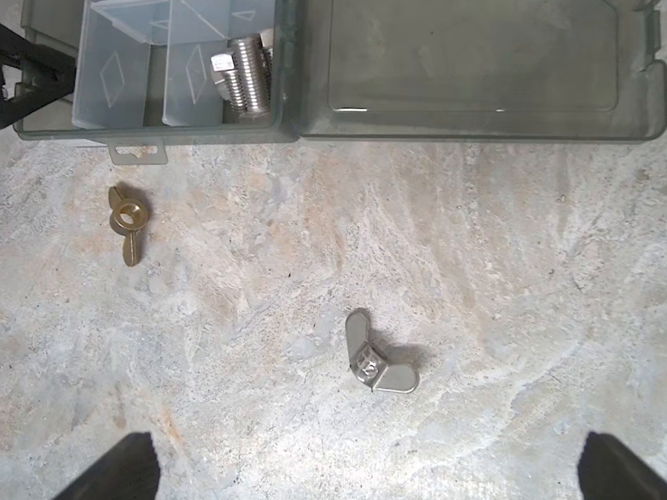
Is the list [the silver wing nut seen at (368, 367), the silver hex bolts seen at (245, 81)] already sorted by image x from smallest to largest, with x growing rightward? no
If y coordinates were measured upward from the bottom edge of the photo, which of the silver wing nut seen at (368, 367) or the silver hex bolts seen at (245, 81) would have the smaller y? the silver wing nut
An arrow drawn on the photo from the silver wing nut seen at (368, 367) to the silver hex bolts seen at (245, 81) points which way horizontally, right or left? left
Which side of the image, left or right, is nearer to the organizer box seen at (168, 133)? left
